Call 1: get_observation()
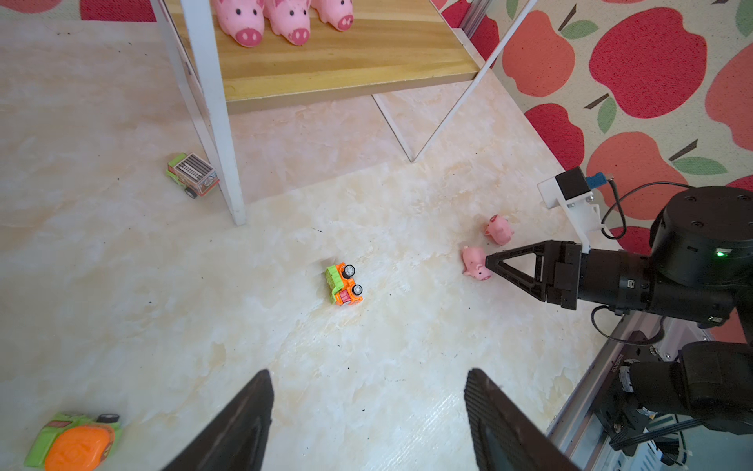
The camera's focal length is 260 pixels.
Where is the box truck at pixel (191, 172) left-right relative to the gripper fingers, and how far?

18 centimeters left

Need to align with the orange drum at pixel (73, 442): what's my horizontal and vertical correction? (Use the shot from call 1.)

20 centimeters left and 11 centimeters down

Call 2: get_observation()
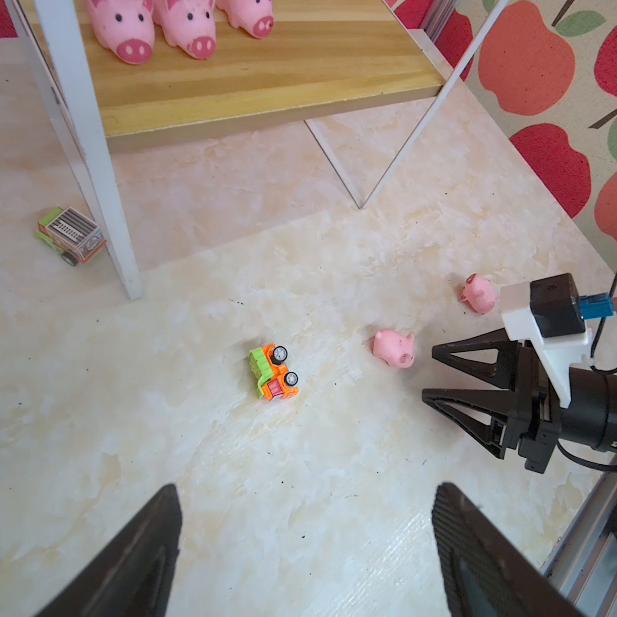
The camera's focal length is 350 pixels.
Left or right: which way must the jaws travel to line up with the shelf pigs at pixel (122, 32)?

left

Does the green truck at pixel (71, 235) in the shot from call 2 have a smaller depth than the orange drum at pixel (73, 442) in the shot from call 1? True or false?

false

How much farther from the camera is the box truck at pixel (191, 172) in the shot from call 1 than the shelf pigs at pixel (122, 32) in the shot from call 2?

9 centimeters

